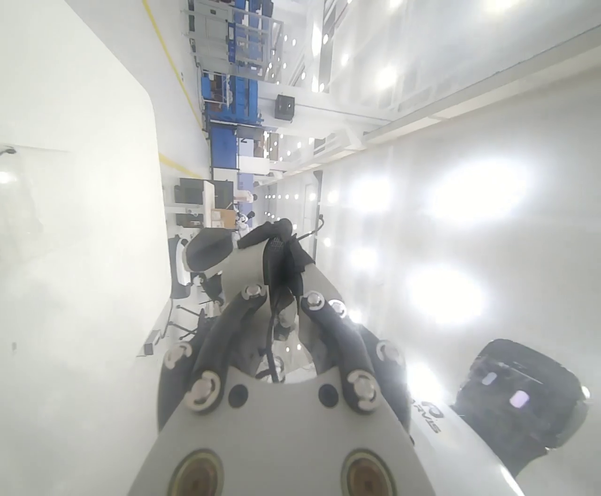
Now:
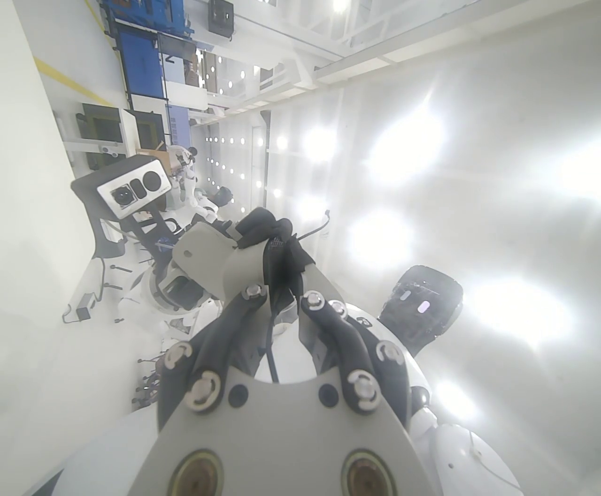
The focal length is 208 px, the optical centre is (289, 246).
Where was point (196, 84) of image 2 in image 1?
[261, 156]
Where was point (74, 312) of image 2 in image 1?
[142, 348]
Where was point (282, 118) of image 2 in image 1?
[333, 176]
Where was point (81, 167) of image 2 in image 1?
[172, 224]
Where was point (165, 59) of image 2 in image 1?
[240, 141]
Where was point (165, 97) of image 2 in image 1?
[237, 168]
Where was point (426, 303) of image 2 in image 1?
[523, 395]
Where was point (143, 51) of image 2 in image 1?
[226, 138]
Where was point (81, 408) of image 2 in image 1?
[129, 449]
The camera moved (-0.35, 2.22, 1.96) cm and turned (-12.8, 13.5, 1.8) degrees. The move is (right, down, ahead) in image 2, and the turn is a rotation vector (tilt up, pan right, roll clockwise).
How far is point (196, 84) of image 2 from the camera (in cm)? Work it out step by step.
In image 1: (261, 156)
Lens distortion: small
With the camera's turn undone = (261, 156) rotated by (12.8, -13.5, -1.8) degrees = (196, 86)
Parallax in y = 86 - 84 = 2 px, too small to triangulate
Depth by eye ≈ 558.2 cm
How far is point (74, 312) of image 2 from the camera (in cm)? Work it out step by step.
In image 1: (142, 348)
Lens distortion: small
With the camera's turn undone = (142, 348) rotated by (12.8, -13.5, -1.8) degrees = (76, 316)
Parallax in y = 316 - 312 = 4 px, too small to triangulate
Depth by eye ≈ 182.6 cm
